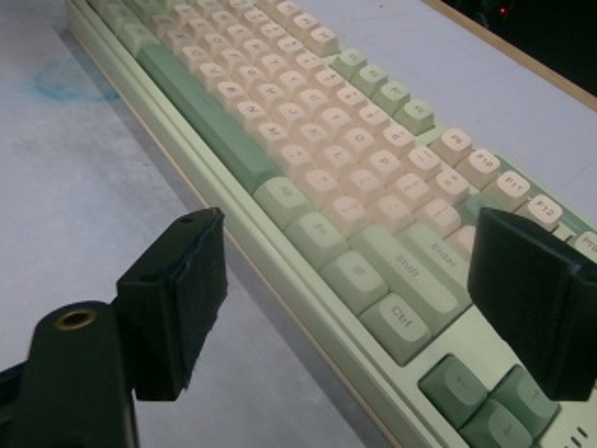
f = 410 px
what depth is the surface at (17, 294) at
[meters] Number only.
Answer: 0.153
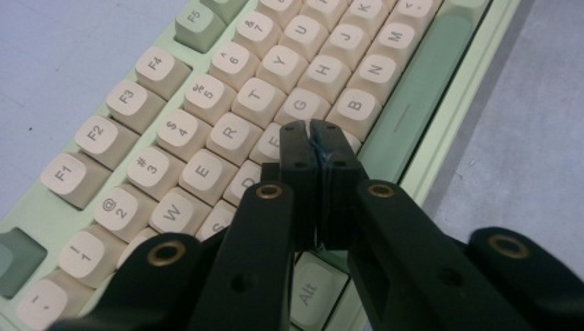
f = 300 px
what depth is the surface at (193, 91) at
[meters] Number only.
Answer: 0.123
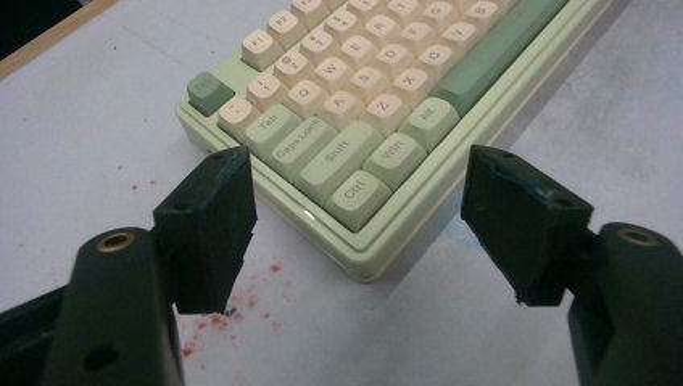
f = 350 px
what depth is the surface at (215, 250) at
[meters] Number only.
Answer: 0.080
